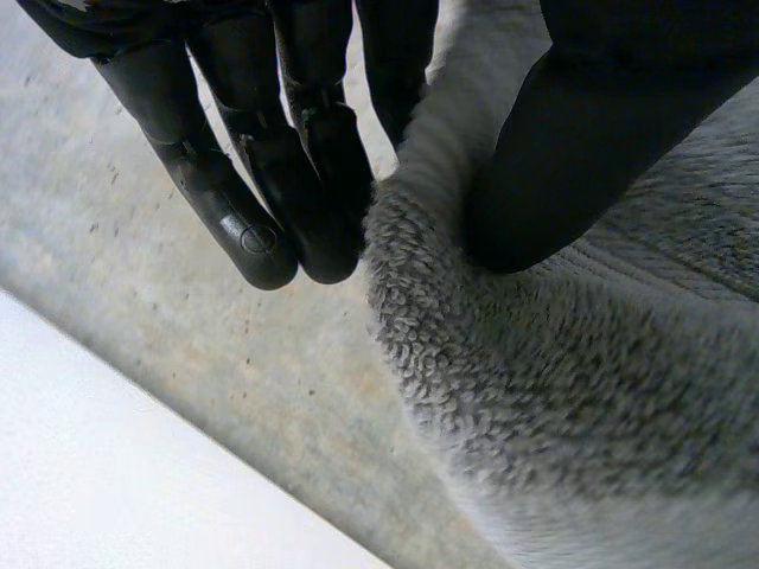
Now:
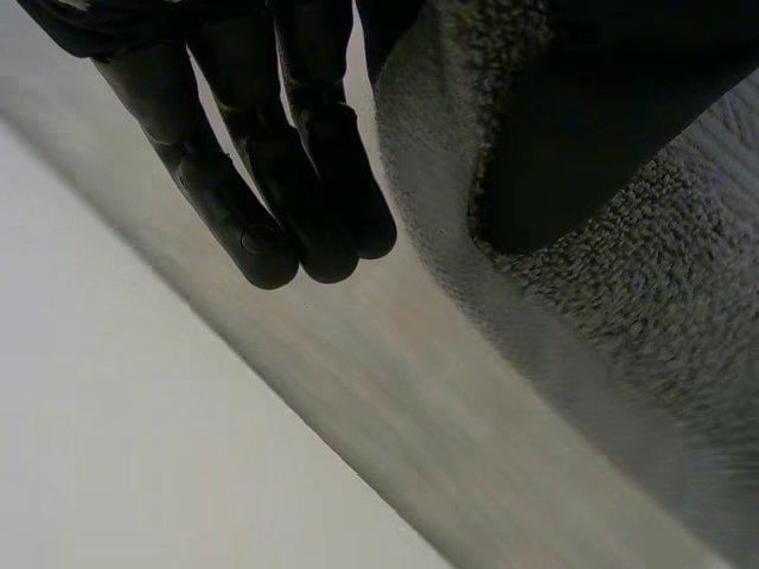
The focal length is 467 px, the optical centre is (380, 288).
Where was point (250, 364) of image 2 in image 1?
[227, 445]
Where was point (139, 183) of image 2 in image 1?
[97, 294]
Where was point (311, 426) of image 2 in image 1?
[293, 494]
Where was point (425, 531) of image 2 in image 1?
out of view
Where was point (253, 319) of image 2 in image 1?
[222, 403]
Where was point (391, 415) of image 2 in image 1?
[364, 470]
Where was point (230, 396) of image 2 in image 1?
[212, 480]
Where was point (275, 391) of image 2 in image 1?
[254, 467]
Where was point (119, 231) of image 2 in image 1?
[84, 342]
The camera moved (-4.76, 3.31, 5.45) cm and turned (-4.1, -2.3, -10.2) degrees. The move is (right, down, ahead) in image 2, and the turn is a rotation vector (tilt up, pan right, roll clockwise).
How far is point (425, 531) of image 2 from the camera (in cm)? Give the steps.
Match in image 1: out of view, so can't triangulate
Depth ≈ 54.9 cm
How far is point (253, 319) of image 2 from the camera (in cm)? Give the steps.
Match in image 1: (222, 403)
Lens distortion: small
With the camera's turn undone = (222, 403) rotated by (4.1, 2.3, 10.2) degrees = (230, 340)
Parallax in x = 230 − 253 = -23 px
Pixels from centre = 230 − 380 = -150 px
Depth = (focal length × move right − pixels from centre × move ahead) ÷ parallax = (467 × (-4.76) − (-150) × 5.45) ÷ (-23) = (-2222.92 − (-817.5)) ÷ (-23) = -1405.42 ÷ (-23) = 61.1 cm
